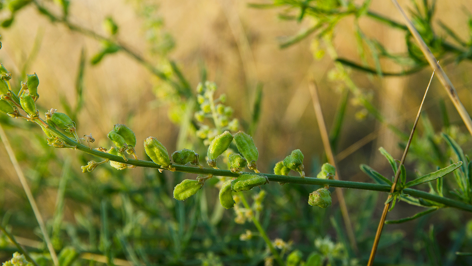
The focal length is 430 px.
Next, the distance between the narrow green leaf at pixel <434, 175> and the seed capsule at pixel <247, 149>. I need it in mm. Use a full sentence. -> The distance of the narrow green leaf at pixel <434, 175> from the seed capsule at pixel <247, 149> is about 50 mm.
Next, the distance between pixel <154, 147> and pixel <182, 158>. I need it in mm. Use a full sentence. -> The distance of pixel <154, 147> from pixel <182, 158> is about 7 mm.
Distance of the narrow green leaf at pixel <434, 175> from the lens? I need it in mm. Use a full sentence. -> From the lens, the narrow green leaf at pixel <434, 175> is about 113 mm away.
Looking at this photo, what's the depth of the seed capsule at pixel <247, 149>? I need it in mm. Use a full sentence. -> The seed capsule at pixel <247, 149> has a depth from the camera of 112 mm.
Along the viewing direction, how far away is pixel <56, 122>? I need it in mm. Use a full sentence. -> The z-distance from the camera to pixel <56, 122> is 104 mm.
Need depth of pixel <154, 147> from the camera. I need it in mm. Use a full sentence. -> The camera is separated from pixel <154, 147> by 102 mm.
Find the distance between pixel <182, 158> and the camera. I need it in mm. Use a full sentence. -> The depth at pixel <182, 158> is 103 mm.
